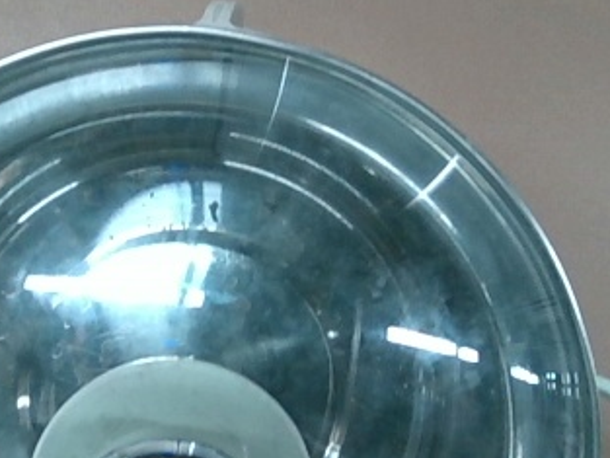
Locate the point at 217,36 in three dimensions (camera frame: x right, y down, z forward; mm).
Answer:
(-23, -49, 197)

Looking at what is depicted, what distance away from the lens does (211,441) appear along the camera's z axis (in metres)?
0.168

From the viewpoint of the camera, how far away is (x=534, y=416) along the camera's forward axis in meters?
0.223

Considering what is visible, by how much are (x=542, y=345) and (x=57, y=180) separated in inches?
5.68

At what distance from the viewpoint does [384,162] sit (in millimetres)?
210

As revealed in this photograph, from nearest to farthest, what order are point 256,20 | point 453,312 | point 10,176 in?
point 10,176, point 453,312, point 256,20

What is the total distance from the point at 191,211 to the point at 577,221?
0.223 metres

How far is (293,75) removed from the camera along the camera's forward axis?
20.2 cm

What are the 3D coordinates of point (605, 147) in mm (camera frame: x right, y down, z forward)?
(139, -37, 370)

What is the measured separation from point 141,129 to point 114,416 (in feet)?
0.253

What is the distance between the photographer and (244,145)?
0.209 metres

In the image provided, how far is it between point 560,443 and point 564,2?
0.224 m

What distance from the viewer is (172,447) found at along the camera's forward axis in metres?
0.153

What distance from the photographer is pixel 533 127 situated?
365 millimetres

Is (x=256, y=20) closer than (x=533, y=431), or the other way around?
(x=533, y=431)

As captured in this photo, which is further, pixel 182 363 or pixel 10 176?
pixel 10 176

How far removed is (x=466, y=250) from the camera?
0.217 metres

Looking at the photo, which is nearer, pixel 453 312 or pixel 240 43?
pixel 240 43

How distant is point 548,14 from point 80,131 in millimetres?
250

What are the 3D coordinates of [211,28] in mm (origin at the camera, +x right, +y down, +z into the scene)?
(-24, -51, 196)

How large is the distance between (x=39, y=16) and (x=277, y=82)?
0.178 metres

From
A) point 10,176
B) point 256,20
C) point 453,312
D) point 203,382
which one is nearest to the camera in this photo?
point 203,382

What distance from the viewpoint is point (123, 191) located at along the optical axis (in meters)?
0.208
